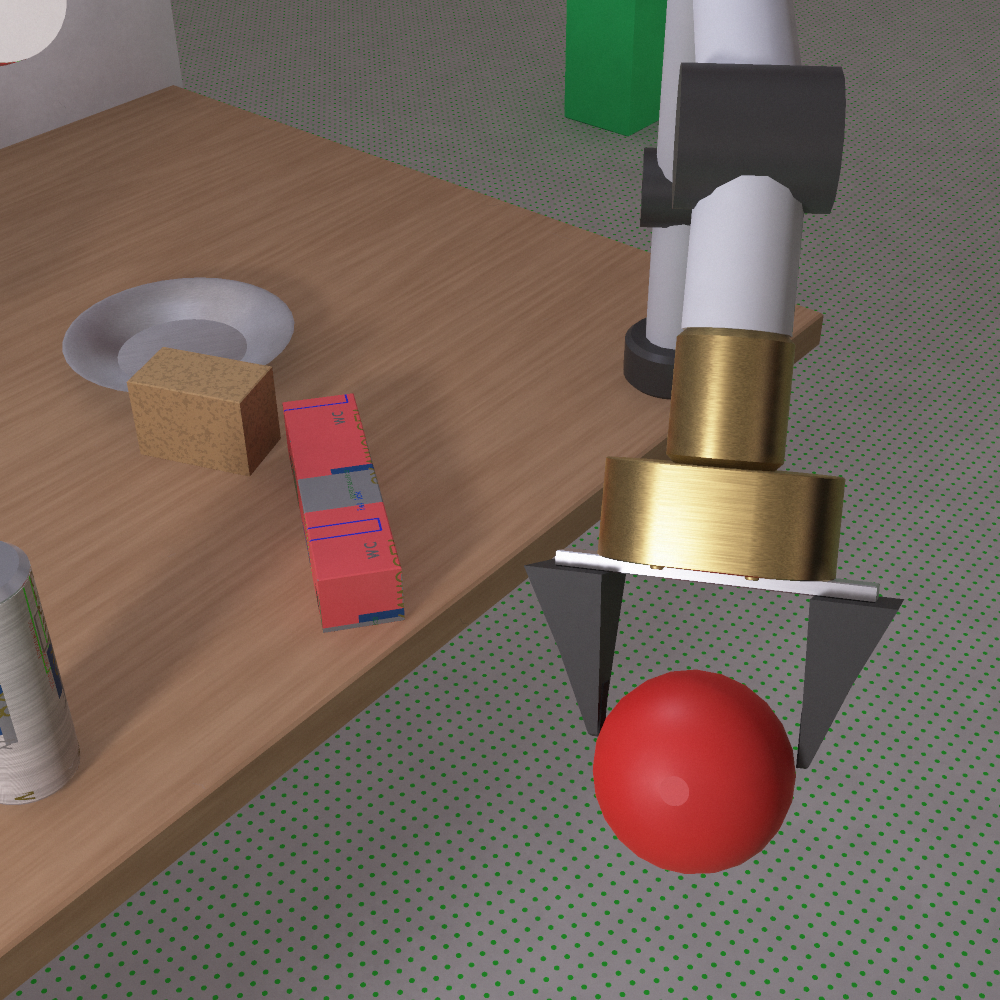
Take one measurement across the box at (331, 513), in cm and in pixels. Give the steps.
True span: about 4.9 cm
Endpoints: (301, 519), (383, 503)
Span in pixels = sqrt((383 - 301)^2 + (519 - 503)^2) = 84 px
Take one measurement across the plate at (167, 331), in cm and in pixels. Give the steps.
True span: about 16.6 cm
Endpoints: (63, 352), (287, 308)
Span in pixels = sqrt((287 - 63)^2 + (352 - 308)^2) = 228 px
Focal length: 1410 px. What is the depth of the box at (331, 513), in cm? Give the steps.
Distance = focal length * true span / span in pixels = 1410 * 4.9 / 84 = 82.3 cm
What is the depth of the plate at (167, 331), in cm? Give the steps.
Distance = focal length * true span / span in pixels = 1410 * 16.6 / 228 = 102.7 cm
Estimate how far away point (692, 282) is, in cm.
50.8
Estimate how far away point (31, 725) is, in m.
0.676
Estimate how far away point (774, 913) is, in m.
1.434
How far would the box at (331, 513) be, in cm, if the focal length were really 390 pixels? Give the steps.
Distance = focal length * true span / span in pixels = 390 * 4.9 / 84 = 22.8 cm
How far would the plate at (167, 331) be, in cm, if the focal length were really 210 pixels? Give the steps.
Distance = focal length * true span / span in pixels = 210 * 16.6 / 228 = 15.3 cm
